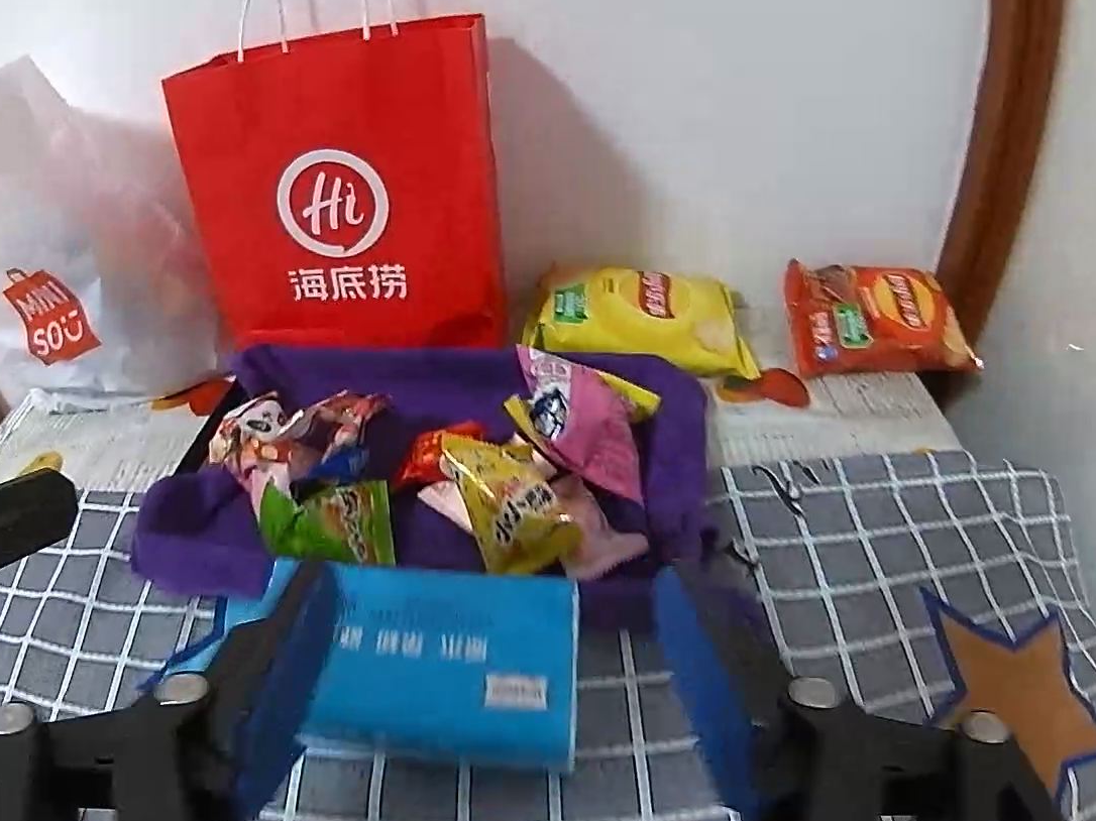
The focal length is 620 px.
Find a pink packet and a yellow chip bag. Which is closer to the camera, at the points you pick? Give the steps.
Pink packet: at (573, 417), depth ≈ 37.3 cm
Yellow chip bag: at (629, 312), depth ≈ 49.0 cm
Comparison: 37.3 < 49.0
Answer: pink packet
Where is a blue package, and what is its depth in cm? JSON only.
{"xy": [444, 667], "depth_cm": 25.2}
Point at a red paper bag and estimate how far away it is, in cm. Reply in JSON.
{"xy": [337, 157], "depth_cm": 39.3}
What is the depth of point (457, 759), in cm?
25.2
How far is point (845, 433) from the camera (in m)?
0.429
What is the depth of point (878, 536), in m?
0.348
